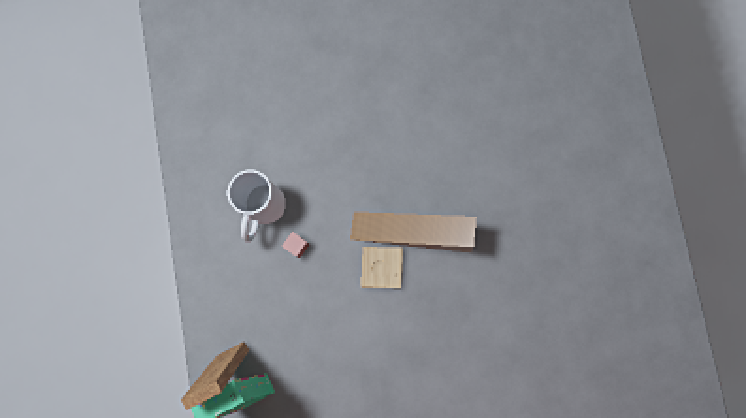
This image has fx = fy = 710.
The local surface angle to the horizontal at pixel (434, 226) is 21 degrees.
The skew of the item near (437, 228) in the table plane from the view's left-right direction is 7 degrees.
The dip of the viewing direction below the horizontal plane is 78 degrees.
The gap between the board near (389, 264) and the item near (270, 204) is 14 cm.
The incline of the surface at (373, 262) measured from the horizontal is 7 degrees.
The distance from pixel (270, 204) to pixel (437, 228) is 25 cm.
